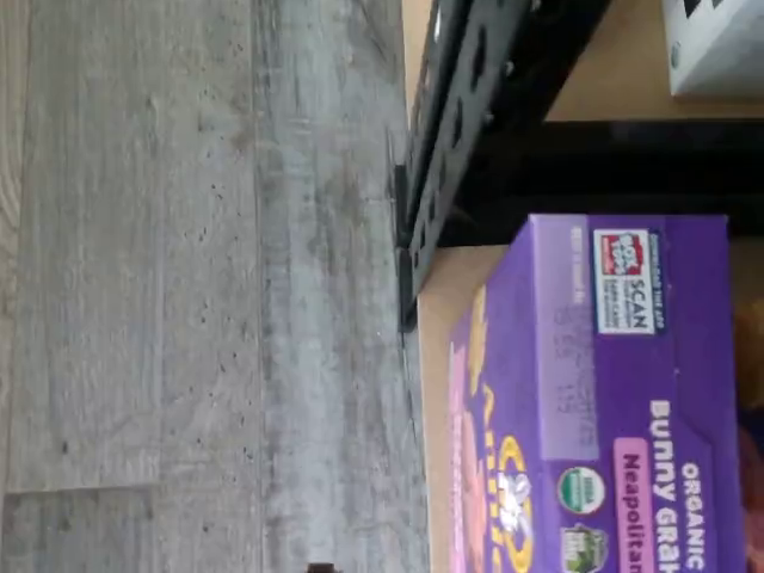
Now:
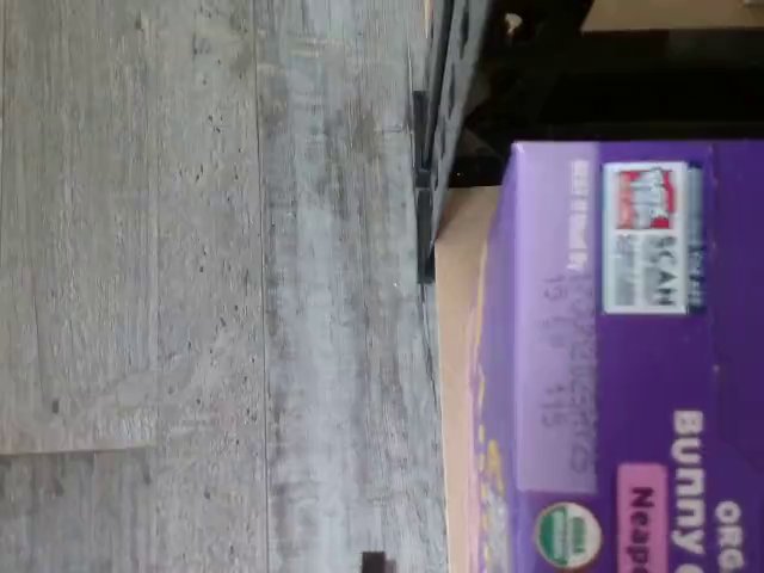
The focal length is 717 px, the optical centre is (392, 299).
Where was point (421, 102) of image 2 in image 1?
[403, 174]
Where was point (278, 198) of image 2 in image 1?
[274, 257]
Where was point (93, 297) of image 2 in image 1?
[103, 346]
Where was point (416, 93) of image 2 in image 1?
[397, 167]
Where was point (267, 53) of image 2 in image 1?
[265, 130]
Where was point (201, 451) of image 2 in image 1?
[200, 488]
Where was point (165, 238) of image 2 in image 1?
[170, 292]
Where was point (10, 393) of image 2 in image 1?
[21, 435]
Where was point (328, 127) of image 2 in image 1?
[319, 195]
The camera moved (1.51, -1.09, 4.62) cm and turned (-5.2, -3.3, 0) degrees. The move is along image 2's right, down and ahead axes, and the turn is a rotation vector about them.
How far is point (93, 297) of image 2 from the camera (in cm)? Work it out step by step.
In image 1: (103, 346)
Lens distortion: small
Without the rotation = (103, 346) rotated by (5.2, 3.3, 0) degrees = (150, 281)
Parallax in x = 150 - 93 = 57 px
Pixels from centre = 150 - 392 = -242 px
Depth = (focal length * move right - pixels from centre * move ahead) / parallax = (717 * 1.51 - (-242) * 4.62) / 57 = (1082.67 - (-1118.04)) / 57 = 2200.71 / 57 = 38.6 cm
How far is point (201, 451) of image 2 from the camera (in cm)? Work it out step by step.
In image 1: (200, 488)
Lens distortion: small
Without the rotation = (200, 488) rotated by (5.2, 3.3, 0) degrees = (247, 418)
Parallax in x = 247 - 201 = 46 px
Pixels from centre = 247 - 392 = -145 px
Depth = (focal length * move right - pixels from centre * move ahead) / parallax = (717 * 1.51 - (-145) * 4.62) / 46 = (1082.67 - (-669.9)) / 46 = 1752.57 / 46 = 38.1 cm
